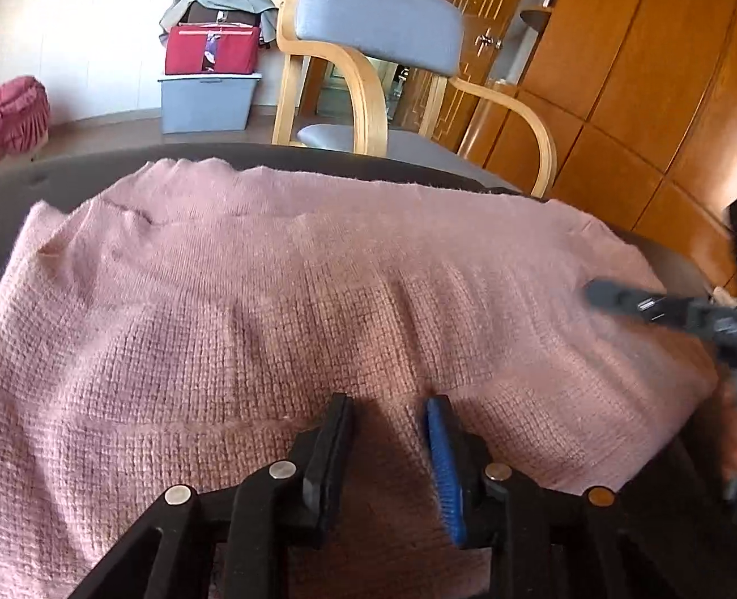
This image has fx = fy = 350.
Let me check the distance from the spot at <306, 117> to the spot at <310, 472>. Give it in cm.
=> 257.4
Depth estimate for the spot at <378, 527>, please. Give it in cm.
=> 8.7
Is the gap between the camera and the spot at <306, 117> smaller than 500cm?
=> Yes.
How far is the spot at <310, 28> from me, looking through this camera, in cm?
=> 55.3
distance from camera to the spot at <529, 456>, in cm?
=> 11.5
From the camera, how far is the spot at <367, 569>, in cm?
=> 7.6
